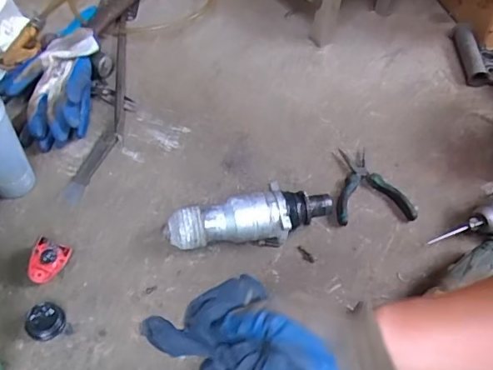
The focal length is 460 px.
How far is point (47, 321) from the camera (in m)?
0.522
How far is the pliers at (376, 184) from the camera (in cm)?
69.5
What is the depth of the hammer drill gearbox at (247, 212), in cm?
61.9
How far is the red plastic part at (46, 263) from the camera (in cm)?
57.3
